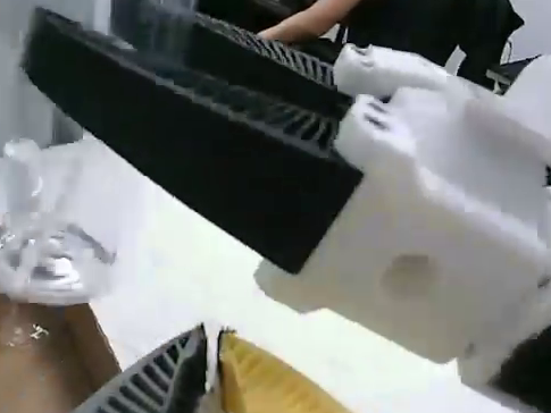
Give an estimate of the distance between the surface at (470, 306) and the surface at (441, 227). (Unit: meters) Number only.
0.018
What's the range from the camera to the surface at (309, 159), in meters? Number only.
0.094
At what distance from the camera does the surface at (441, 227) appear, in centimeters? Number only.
9.6
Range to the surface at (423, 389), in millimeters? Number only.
435
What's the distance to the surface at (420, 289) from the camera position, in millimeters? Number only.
102
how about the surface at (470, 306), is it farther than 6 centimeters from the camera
yes
